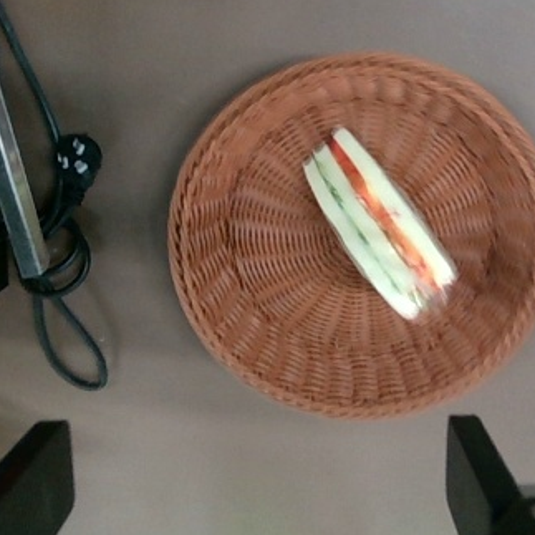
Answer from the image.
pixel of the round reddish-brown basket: [257, 290]
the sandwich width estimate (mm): 55
